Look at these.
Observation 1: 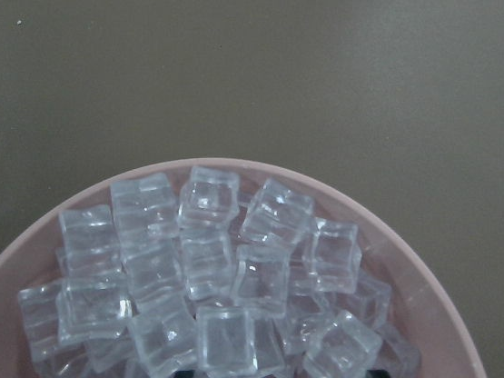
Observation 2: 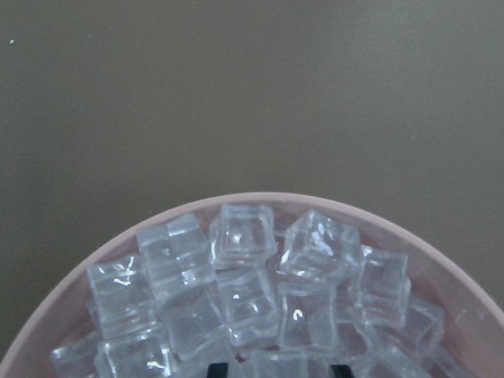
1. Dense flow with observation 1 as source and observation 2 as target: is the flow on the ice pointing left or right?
Left
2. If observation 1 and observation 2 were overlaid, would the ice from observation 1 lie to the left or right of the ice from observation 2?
Right
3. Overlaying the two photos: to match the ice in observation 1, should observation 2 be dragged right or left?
Right
